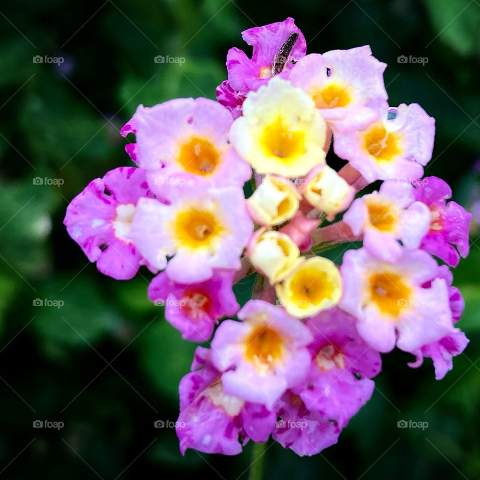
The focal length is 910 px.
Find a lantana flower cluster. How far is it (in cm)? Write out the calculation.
Location: (283, 240)
Edges: (256, 27), (310, 452)
Span in pixels = √((310 - 256)² + (452 - 27)²) = 428 px
Physical span ≈ 3.4 cm
Distance from the camera = focal length · physical span / span in pixels = 910 · 3.4 / 428 = 7.2 cm
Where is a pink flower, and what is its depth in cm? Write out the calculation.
Location: (186, 143)
Edges: (128, 123), (250, 168)
Span in pixels = √((250 - 128)² + (168 - 123)²) = 130 px
Physical span ≈ 1.0 cm
Distance from the camera = focal length · physical span / span in pixels = 910 · 1.0 / 130 = 7.0 cm
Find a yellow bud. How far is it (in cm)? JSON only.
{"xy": [310, 288], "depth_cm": 7.1}
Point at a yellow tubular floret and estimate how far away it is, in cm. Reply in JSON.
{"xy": [279, 130], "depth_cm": 7.3}
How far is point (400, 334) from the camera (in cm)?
7.1
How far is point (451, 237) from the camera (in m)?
0.08
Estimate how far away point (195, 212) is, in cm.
7.1
